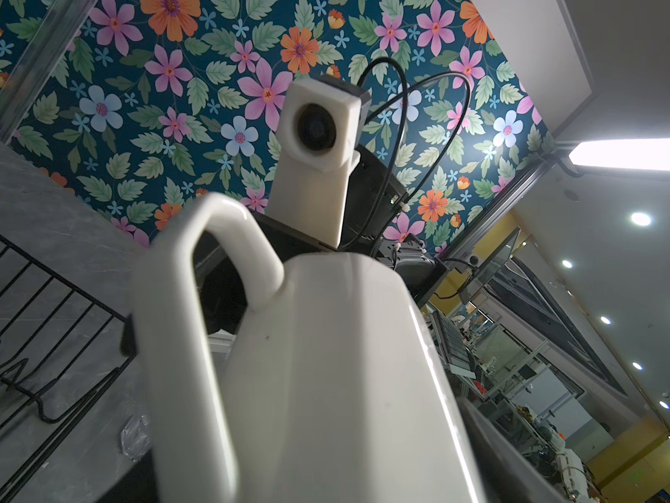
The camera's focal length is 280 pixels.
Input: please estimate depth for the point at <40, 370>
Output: It's about 35.4cm away.
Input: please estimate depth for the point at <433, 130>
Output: It's 74.6cm away.
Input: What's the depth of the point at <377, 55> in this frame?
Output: The camera is 67.6cm from the point at <377, 55>.
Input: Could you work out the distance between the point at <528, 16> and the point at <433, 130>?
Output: Estimated: 40.0cm.
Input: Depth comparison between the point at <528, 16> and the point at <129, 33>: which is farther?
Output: The point at <528, 16> is the more distant one.
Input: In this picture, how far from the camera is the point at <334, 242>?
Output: Approximately 17.3cm.
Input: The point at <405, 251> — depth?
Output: That's 42.1cm.
